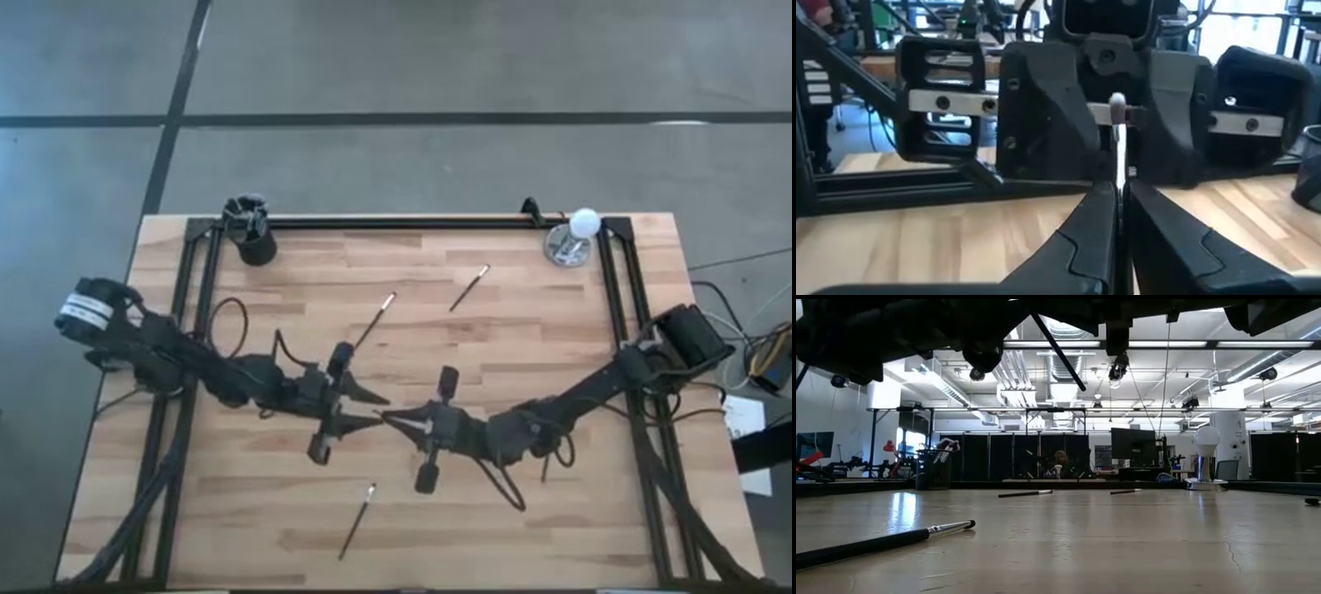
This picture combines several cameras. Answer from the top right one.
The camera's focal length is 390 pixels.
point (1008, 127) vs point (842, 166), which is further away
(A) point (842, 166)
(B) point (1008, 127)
(A)
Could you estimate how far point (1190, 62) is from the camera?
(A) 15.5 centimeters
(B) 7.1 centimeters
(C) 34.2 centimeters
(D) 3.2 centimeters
(A)
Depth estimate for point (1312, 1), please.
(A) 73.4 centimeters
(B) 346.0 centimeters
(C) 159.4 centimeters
(B)
